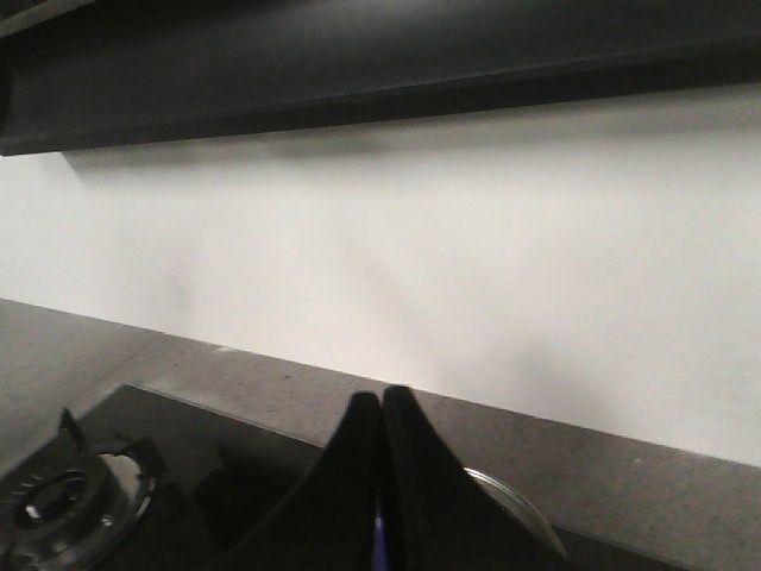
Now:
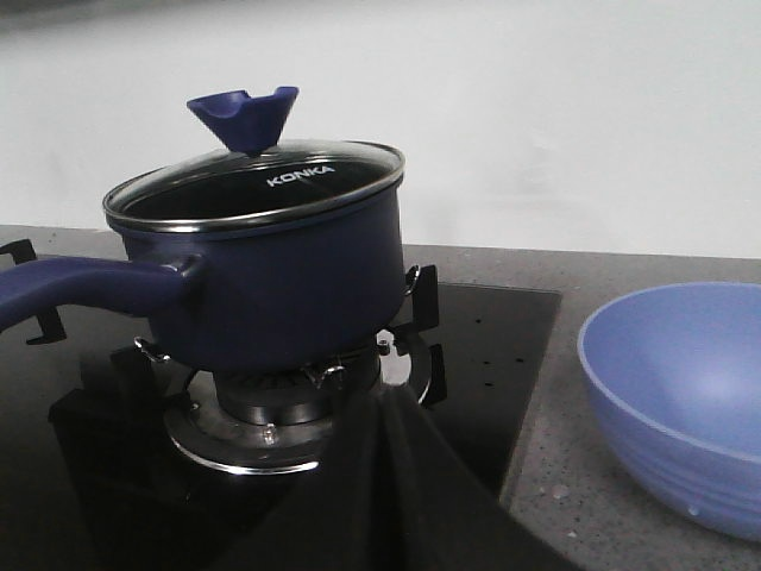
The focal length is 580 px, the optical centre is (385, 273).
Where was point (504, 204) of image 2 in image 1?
[690, 404]
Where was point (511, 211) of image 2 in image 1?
[701, 413]
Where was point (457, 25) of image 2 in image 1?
[617, 206]
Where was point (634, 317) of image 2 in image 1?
out of view
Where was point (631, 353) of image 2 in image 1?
out of view
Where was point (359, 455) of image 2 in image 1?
on the gripper
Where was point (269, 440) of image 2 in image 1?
out of view
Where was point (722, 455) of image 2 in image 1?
out of view
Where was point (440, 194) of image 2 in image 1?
[599, 381]
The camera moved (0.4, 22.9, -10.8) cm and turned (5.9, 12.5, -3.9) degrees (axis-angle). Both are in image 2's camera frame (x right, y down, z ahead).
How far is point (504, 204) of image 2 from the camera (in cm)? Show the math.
In image 1: (690, 404)
Lens distortion: small
With the camera's turn undone = (690, 404) rotated by (-5.9, -12.5, 3.9) degrees = (539, 470)
Disparity in y = 470 − 204 = 266 px
Pixels from centre = 470 − 273 = 197 px
Depth = (focal length × move down − pixels from centre × move ahead) ÷ disparity = (580 × 22.9 − 197 × (-10.8)) ÷ 266 = (13282 − (-2127.6)) ÷ 266 = 15409.6 ÷ 266 = 57.9 cm
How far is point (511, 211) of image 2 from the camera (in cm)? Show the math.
In image 1: (701, 413)
Lens distortion: small
With the camera's turn undone = (701, 413) rotated by (-5.9, -12.5, 3.9) degrees = (548, 479)
Disparity in y = 479 − 211 = 268 px
Pixels from centre = 479 − 273 = 206 px
Depth = (focal length × move down − pixels from centre × move ahead) ÷ disparity = (580 × 22.9 − 206 × (-10.8)) ÷ 268 = (13282 − (-2224.8)) ÷ 268 = 15506.8 ÷ 268 = 57.9 cm
